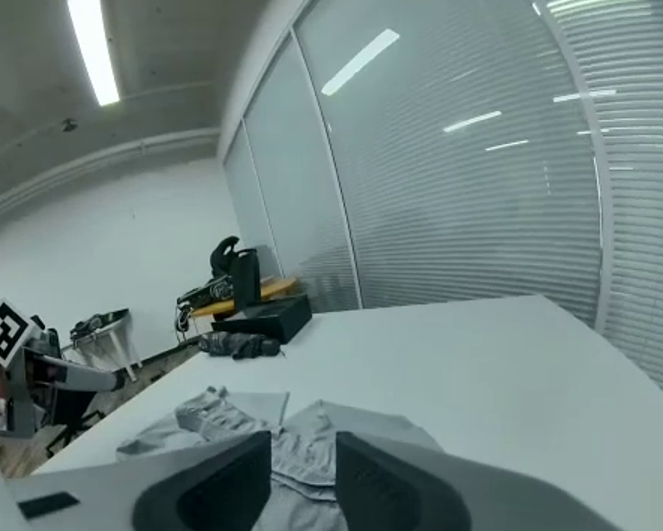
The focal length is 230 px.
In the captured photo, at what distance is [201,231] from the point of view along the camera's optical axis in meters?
2.791

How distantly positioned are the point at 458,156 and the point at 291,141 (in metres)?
1.138

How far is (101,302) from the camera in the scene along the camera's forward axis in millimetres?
1983

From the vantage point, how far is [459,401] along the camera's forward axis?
0.242 m

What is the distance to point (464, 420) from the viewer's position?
8.21 inches

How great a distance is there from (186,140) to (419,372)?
3.350m

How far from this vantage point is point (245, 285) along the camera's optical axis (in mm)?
939

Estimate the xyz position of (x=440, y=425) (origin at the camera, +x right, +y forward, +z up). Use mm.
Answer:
(133, 211, -177)

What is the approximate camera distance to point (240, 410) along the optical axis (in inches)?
11.51

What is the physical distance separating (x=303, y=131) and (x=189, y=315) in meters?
1.423

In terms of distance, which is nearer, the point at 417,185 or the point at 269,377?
the point at 269,377

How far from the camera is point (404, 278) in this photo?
3.447ft

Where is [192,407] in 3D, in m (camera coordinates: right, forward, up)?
(-0.224, 0.276, -0.222)

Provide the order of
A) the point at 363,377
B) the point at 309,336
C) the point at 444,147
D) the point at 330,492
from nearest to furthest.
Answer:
the point at 330,492, the point at 363,377, the point at 309,336, the point at 444,147

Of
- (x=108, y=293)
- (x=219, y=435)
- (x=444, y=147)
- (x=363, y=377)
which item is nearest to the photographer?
(x=219, y=435)

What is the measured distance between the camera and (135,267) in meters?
2.285

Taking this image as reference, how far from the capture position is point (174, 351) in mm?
2476

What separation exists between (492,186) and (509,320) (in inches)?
18.09

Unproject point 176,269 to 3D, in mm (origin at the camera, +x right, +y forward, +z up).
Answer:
(-2017, 2587, 26)

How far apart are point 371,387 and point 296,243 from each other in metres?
1.575

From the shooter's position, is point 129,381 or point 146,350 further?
point 146,350

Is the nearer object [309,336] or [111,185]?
[309,336]

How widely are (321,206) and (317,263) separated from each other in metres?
0.407
